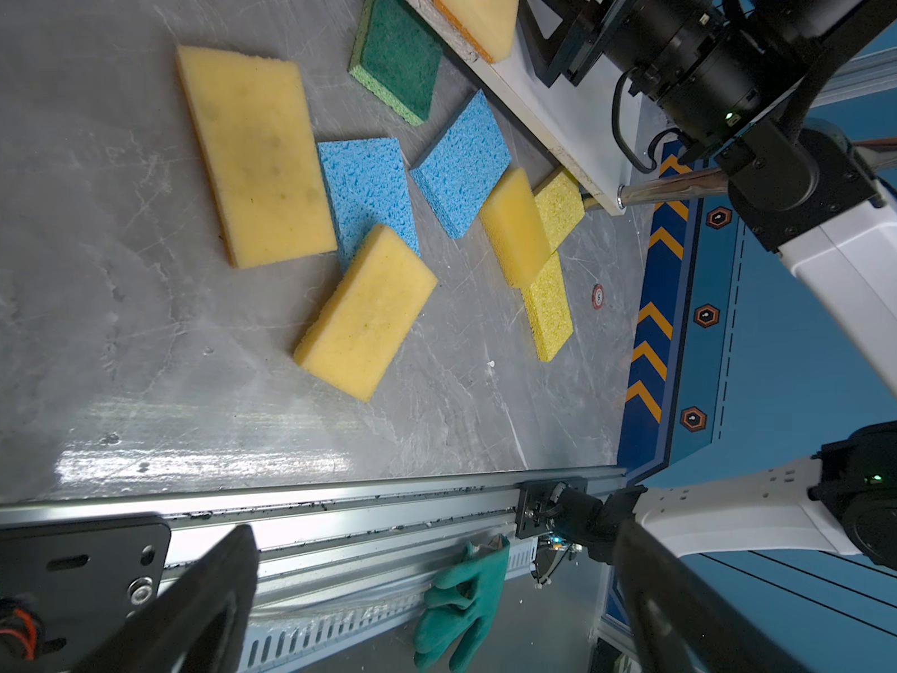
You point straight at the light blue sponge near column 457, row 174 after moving 2 cm right and 5 cm up.
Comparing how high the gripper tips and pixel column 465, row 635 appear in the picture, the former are higher.
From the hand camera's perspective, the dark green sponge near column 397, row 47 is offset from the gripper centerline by 14 cm up.
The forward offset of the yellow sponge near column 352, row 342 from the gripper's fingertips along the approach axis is 19 cm.
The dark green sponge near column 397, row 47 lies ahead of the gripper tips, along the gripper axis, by 30 cm.
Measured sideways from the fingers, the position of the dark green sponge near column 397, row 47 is 3 cm left.
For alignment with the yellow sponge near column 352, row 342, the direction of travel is left.
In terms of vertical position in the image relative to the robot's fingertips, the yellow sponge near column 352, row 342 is further up.
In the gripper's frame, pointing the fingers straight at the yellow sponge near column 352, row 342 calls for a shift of 6 cm left and 5 cm down.
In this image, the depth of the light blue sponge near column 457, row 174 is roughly 36 cm.
